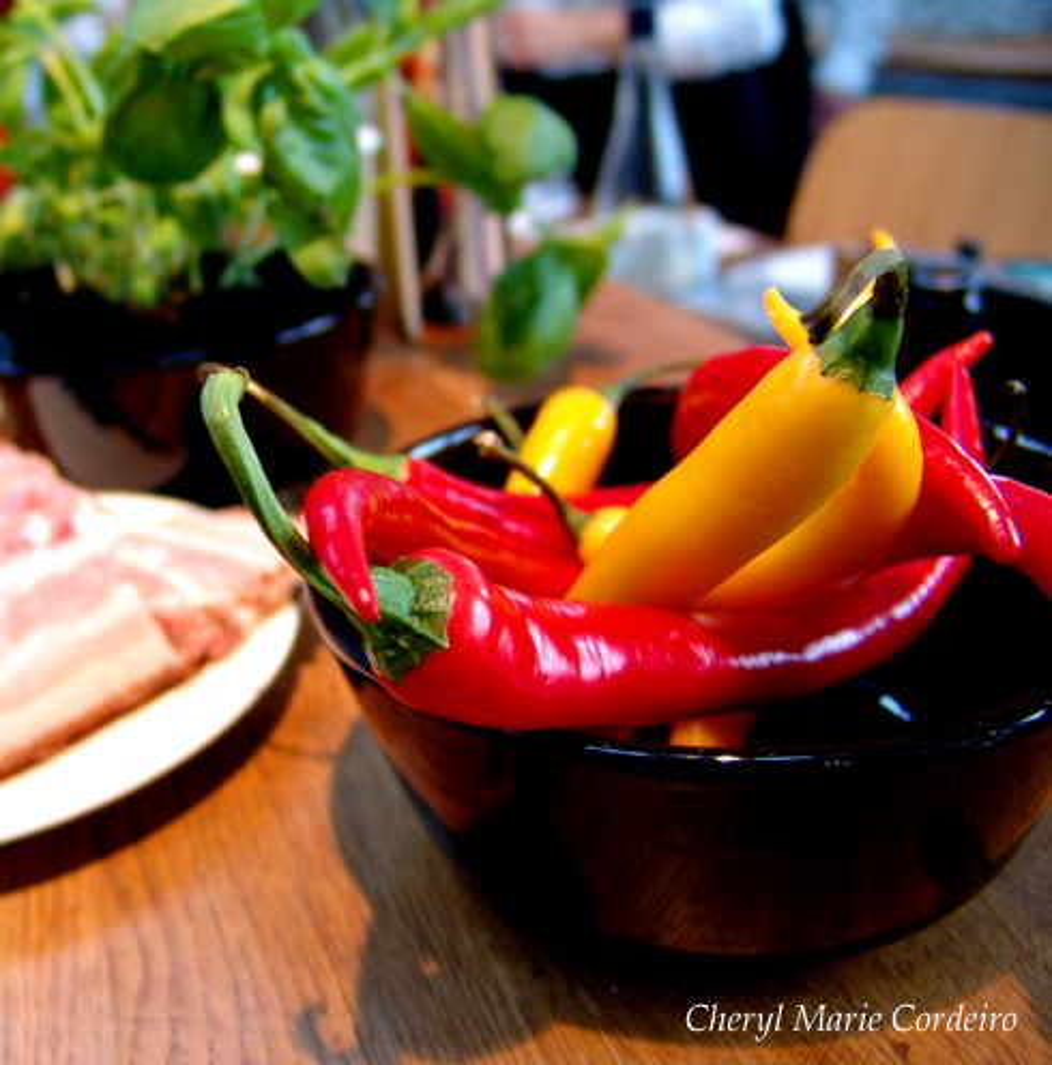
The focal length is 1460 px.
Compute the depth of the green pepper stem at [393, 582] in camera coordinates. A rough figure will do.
approximately 27 centimetres
